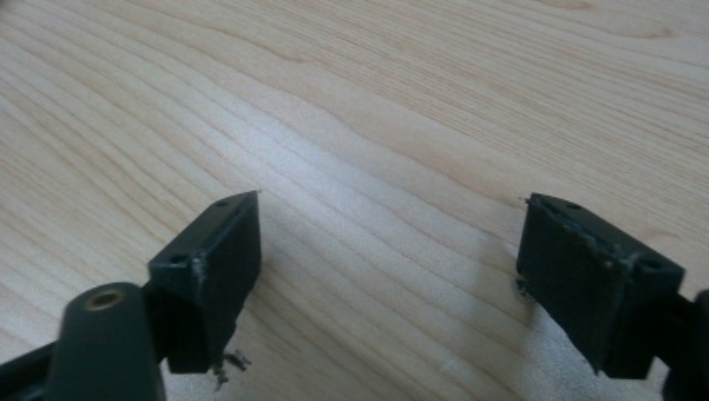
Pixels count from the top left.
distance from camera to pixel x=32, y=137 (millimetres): 128
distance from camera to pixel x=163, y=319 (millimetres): 63
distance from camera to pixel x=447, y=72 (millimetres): 142
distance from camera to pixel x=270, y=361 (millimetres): 96
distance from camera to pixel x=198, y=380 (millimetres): 95
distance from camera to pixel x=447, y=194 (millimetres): 118
